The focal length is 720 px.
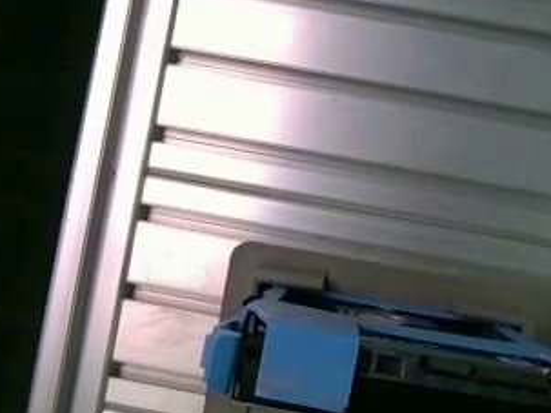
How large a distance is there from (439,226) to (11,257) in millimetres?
987

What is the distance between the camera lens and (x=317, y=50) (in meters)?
0.359

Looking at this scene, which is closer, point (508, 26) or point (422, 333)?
point (422, 333)

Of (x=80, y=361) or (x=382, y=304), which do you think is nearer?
(x=382, y=304)

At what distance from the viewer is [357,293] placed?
0.346 meters

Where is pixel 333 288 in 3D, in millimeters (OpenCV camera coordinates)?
(28, 39, 348)

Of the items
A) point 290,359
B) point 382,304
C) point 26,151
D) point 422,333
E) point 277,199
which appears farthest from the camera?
point 26,151

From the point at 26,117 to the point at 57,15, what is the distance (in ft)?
0.570

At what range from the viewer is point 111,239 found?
1.201ft

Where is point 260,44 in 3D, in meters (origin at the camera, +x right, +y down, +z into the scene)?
(-0.007, -0.081, 0.362)

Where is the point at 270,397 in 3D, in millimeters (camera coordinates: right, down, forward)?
(-1, 52, 198)

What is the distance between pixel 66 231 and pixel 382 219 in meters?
0.158

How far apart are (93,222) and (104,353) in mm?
66

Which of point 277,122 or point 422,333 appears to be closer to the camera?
point 422,333

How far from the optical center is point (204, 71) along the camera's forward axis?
365mm

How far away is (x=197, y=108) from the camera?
0.365 meters

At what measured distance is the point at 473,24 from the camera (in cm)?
35.1

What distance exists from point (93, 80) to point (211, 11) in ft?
0.226

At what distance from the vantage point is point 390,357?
20.1 cm

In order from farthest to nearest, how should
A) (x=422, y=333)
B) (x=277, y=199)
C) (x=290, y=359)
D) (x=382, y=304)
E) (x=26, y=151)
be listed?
1. (x=26, y=151)
2. (x=277, y=199)
3. (x=382, y=304)
4. (x=422, y=333)
5. (x=290, y=359)

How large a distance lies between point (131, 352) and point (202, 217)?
0.076 meters

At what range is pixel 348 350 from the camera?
19.7 centimetres

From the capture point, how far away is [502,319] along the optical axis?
13.33 inches
